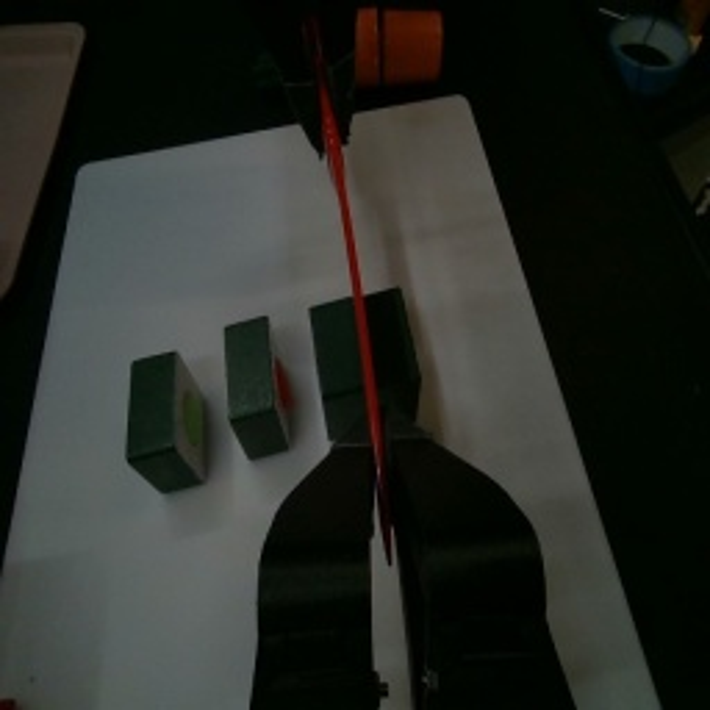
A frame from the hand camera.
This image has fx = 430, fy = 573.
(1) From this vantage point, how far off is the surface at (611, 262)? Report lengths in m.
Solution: 0.209 meters
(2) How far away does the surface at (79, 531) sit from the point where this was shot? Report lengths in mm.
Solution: 177 millimeters
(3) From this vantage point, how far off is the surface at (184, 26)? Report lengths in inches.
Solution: 12.1 inches
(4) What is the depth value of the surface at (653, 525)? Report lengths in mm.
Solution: 163 millimeters
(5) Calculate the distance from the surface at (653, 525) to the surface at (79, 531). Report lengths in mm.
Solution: 231 millimeters
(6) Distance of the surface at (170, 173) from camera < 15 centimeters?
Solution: no
